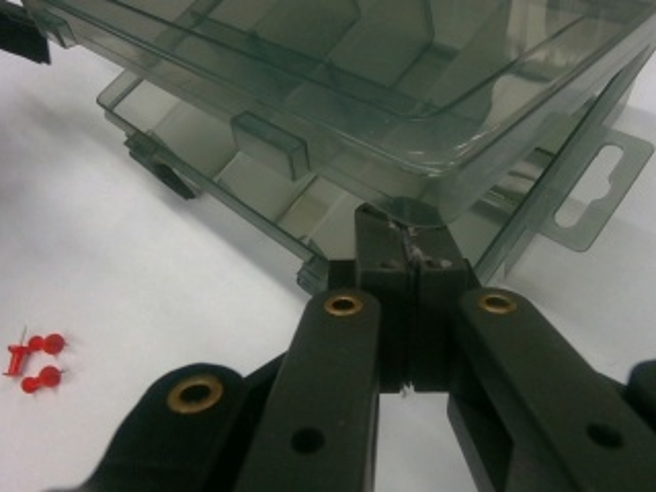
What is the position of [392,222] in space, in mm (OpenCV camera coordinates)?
(14, -5, 97)

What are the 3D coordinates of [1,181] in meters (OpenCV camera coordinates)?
(-0.201, -0.040, 0.288)

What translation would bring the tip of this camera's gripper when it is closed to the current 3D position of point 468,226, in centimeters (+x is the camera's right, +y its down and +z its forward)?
(3.7, -1.4, 5.8)

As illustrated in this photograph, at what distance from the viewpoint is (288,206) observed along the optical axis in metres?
0.199

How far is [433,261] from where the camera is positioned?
80 mm

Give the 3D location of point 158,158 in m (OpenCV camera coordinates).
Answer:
(-0.072, -0.038, 0.197)

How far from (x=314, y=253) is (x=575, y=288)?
9.0 centimetres

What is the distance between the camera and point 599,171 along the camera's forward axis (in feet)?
0.423

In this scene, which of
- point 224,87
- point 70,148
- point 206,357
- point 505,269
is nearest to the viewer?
point 224,87

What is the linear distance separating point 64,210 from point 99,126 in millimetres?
60

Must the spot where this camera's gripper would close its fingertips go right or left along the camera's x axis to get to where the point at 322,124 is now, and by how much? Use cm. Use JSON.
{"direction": "left", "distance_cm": 1.8}

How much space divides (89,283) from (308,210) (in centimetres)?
11.5

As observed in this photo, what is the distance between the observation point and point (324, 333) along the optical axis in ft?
0.225

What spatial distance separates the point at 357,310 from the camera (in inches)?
2.90

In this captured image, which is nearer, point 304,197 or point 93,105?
point 304,197

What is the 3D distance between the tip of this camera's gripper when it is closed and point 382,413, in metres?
0.062

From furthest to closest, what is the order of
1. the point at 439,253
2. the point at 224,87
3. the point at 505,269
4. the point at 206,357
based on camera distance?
1. the point at 206,357
2. the point at 505,269
3. the point at 224,87
4. the point at 439,253

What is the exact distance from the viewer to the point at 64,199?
259 mm

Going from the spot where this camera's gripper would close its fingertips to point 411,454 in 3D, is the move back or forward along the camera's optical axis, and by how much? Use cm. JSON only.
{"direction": "forward", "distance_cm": 2.9}

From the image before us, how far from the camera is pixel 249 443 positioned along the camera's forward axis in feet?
0.197

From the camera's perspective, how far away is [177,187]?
0.687 feet

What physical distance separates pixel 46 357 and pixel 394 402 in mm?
161

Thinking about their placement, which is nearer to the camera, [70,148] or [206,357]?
[206,357]

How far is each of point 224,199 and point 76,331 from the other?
107 mm

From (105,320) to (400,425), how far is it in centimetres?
14.2

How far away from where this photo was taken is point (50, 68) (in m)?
0.336

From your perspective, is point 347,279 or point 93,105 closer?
point 347,279
